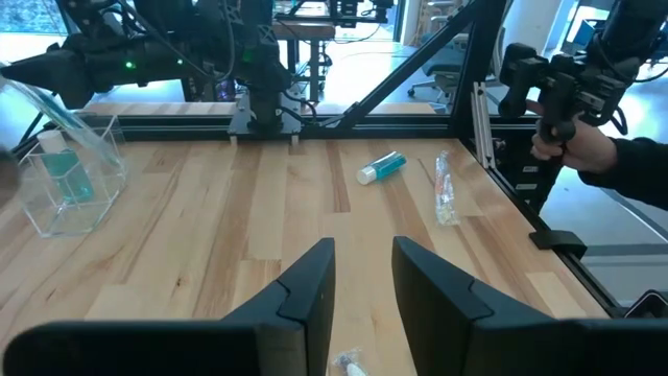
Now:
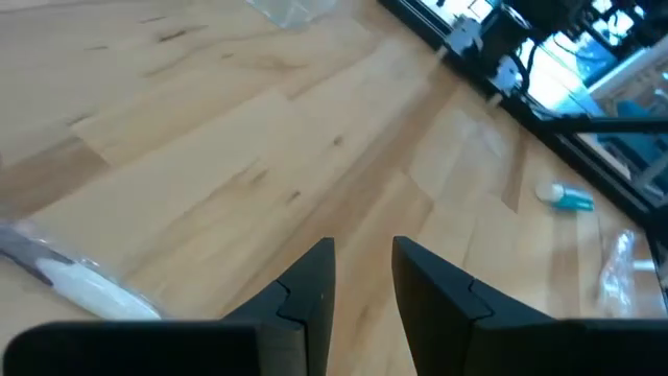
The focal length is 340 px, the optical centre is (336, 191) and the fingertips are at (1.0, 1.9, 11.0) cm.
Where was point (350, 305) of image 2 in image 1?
out of view
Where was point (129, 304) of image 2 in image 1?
out of view
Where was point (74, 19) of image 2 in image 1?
out of view
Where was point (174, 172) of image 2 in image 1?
out of view
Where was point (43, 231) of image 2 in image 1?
out of view
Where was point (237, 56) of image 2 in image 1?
[59, 288]
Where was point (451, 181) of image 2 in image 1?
[287, 230]
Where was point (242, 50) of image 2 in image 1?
[61, 279]
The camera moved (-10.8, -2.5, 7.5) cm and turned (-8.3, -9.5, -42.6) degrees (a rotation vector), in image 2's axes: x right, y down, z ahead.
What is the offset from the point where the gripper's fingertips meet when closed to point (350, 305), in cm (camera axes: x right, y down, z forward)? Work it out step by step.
Same point in image 1: out of view, so can't triangulate
Depth by eye ~ 21.2 cm
Right of the camera = (x - centre x) * depth / focal length = (350 - 336) * 21.2 / 340 = 0.9 cm
Down from the camera = (y - centre y) * depth / focal length = (305 - 191) * 21.2 / 340 = 7.1 cm
Offset = (right, down, depth) - fingertips = (0.9, 7.1, 21.2) - (1.0, 1.9, 11.0) = (-0.1, 5.2, 10.2) cm
Between the fingers? no
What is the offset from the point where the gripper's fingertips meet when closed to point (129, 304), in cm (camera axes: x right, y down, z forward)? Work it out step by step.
Same point in image 1: out of view, so can't triangulate
Depth by eye ~ 15.5 cm
Right of the camera ~ -9.6 cm
Down from the camera ~ 5.2 cm
Offset = (right, down, depth) - fingertips = (-9.6, 5.2, 15.5) - (1.0, 1.9, 11.0) = (-10.6, 3.3, 4.5) cm
Between the fingers? no
